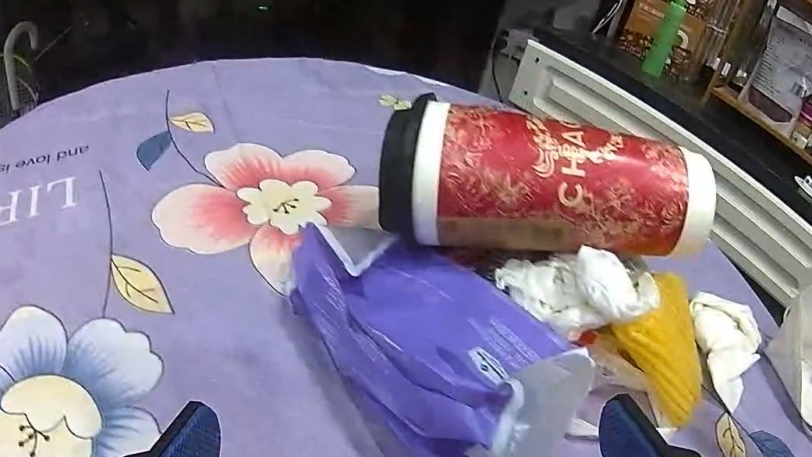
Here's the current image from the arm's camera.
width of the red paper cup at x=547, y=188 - 7 centimetres
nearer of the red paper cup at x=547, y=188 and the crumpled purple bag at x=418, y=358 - the crumpled purple bag
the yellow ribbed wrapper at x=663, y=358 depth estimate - 22 centimetres
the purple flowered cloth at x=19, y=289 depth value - 20 centimetres
